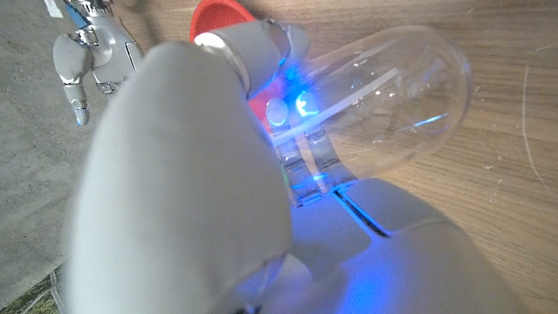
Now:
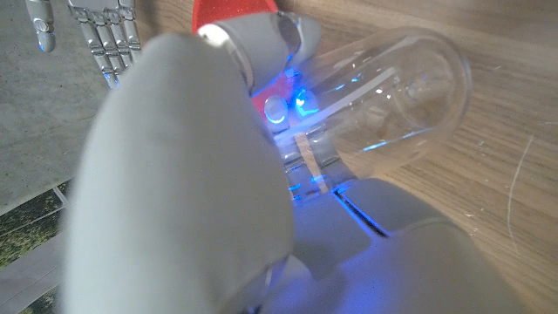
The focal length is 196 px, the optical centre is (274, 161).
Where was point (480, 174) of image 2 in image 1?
[486, 121]
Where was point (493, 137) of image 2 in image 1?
[488, 79]
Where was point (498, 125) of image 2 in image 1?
[488, 66]
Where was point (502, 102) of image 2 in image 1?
[485, 42]
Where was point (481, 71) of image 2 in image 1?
[455, 18]
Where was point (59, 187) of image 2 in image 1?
hidden
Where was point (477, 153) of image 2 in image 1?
[476, 100]
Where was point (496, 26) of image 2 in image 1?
out of view
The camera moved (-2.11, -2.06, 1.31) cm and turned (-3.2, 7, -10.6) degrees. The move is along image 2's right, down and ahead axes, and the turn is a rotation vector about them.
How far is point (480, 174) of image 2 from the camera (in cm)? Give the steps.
Match in image 1: (486, 121)
Lens distortion: small
Without the rotation = (486, 121) rotated by (3.2, -7, 10.6) degrees = (445, 148)
Parallax in x = 445 - 480 = -35 px
Pixels from centre = 445 - 274 = 171 px
Depth = (focal length * move right - pixels from centre * move ahead) / parallax = (196 * (-2.11) - 171 * 1.31) / (-35) = (-413.56 - 224.01) / (-35) = -637.57 / (-35) = 18.2 cm
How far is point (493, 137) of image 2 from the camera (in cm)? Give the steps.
Match in image 1: (488, 79)
Lens distortion: small, but non-square pixels can throw off triangulation
Depth by eye: about 16.2 cm
